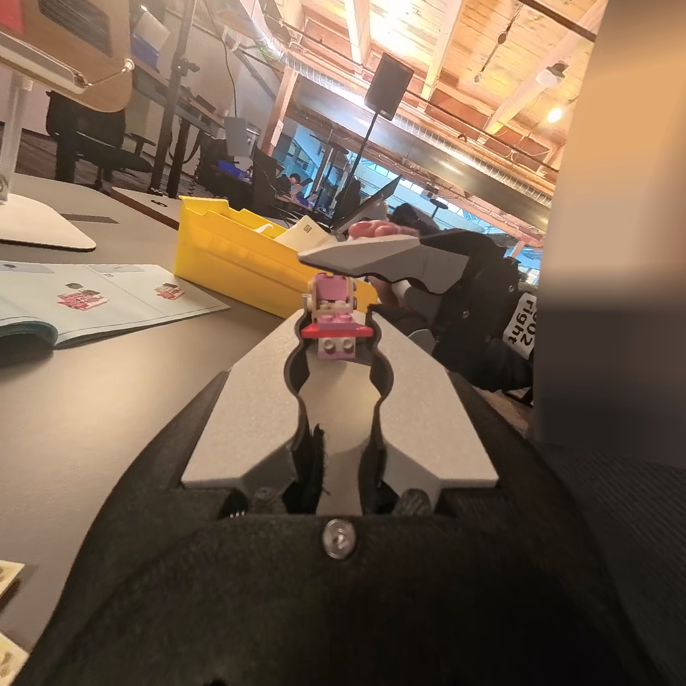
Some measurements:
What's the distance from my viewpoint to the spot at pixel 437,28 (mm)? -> Approximately 3700 millimetres.
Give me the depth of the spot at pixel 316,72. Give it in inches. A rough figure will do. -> Approximately 188 inches.
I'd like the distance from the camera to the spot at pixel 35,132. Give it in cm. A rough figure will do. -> Approximately 327 centimetres.
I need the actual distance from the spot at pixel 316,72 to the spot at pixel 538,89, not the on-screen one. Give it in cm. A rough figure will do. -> Approximately 341 centimetres.
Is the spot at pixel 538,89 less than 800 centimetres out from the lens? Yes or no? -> Yes.
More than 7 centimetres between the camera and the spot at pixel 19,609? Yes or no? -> Yes.
